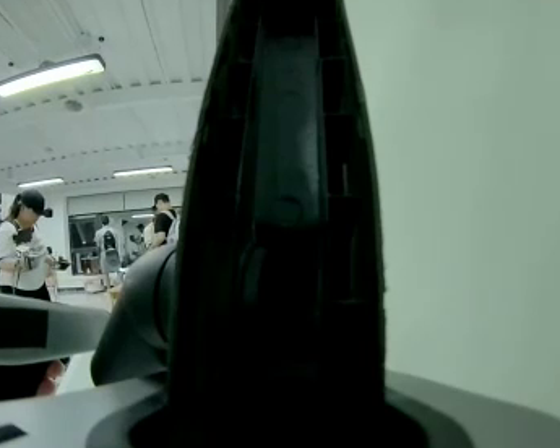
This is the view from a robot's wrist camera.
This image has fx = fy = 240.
From the lens, the spot at pixel (184, 38) is about 1.80 m away.
Of the spot at pixel (495, 216) and the spot at pixel (88, 85), the one in front from the camera's view is the spot at pixel (495, 216).
Seen from the camera, the spot at pixel (469, 138) lies at a depth of 0.22 m.
The spot at pixel (96, 203) sits 4.17 m from the camera.
The estimated depth of the spot at pixel (507, 247) from the camera is 0.18 m.
The spot at pixel (94, 192) has a depth from the camera of 4.14 m.
